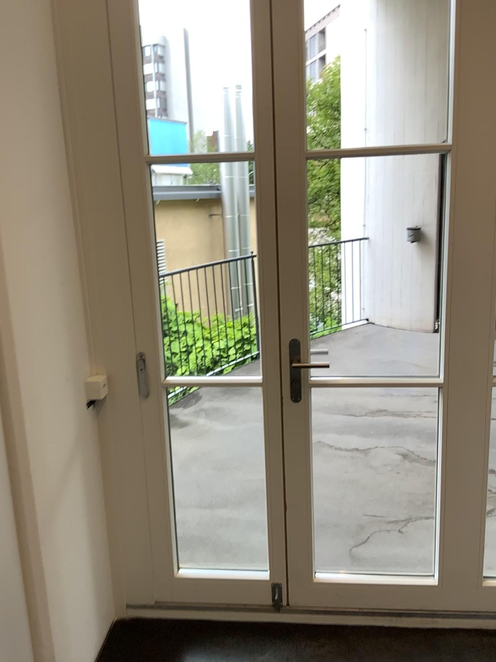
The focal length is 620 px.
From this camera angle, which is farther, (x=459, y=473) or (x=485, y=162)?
(x=459, y=473)

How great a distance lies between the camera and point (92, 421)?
2.25m

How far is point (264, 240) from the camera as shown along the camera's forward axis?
2.08 metres

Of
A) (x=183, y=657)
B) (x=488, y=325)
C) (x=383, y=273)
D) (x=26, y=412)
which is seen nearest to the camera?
(x=26, y=412)

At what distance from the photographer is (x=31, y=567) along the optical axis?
1.79 metres

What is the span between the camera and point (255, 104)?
202 cm

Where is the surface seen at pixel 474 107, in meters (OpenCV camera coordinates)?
(0.70, -0.70, 1.92)

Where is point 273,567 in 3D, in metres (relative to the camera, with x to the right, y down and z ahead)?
(0.10, 0.90, 2.37)

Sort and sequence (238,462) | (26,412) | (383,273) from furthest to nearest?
1. (383,273)
2. (238,462)
3. (26,412)

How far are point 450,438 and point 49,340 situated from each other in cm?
138

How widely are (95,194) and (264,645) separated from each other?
172 centimetres

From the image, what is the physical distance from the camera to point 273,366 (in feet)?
7.14

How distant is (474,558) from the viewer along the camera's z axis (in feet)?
7.44

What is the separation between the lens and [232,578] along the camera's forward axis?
2.40 m

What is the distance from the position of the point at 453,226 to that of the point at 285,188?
1.84ft

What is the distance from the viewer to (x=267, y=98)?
6.51 ft

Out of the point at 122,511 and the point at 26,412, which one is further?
the point at 122,511

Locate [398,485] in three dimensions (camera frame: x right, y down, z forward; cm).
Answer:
(82, 84, 336)

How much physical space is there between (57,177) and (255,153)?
0.64 m

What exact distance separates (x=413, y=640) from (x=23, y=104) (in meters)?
2.21

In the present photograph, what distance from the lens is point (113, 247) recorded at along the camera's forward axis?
2146mm

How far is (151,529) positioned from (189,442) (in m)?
1.43
